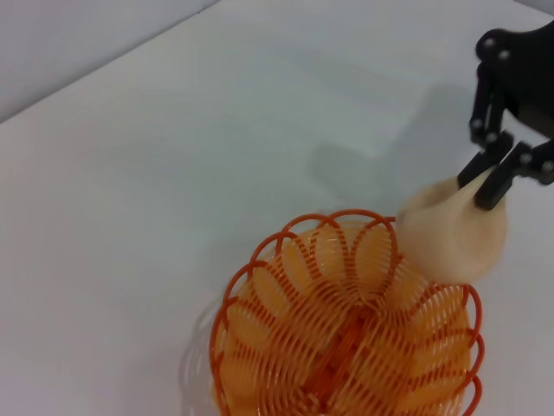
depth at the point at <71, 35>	44.0 cm
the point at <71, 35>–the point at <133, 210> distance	17.4 cm
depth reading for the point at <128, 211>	37.1 cm
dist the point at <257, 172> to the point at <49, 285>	17.6 cm
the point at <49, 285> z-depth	32.1 cm
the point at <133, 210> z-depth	37.2 cm
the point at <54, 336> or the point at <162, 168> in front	the point at <54, 336>
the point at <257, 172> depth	42.2 cm
